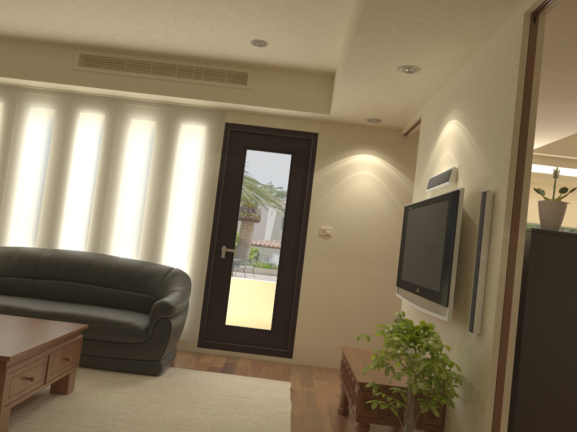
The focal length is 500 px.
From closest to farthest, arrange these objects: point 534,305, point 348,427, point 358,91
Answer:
point 534,305 → point 348,427 → point 358,91

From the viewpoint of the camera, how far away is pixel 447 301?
2.83 metres

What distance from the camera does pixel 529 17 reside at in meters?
2.52

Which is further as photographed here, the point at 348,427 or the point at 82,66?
the point at 82,66

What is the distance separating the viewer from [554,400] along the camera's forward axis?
2.66m

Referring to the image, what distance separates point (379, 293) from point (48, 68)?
163 inches

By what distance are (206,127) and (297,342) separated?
2.49 meters

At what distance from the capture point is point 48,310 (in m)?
4.29

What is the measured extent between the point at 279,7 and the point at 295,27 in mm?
355

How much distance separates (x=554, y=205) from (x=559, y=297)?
504 mm

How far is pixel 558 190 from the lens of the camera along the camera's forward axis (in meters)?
6.98

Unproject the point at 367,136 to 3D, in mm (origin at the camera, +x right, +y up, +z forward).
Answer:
(854, 857, 5389)

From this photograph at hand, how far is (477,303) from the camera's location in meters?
2.60

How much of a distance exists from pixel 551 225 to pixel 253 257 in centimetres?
321

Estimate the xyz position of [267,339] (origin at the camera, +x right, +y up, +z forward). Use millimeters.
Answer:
(-224, -1304, 5306)

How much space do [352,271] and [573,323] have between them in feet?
9.08

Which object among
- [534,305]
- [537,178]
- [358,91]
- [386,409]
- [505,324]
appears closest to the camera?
[505,324]

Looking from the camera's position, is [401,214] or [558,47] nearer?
[558,47]

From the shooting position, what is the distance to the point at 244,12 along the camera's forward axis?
389cm

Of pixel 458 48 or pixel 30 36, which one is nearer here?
pixel 458 48

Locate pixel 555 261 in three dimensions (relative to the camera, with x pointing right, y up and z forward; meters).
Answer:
(1.43, -0.25, 2.70)

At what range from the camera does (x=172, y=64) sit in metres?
5.15

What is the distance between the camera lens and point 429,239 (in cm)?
334
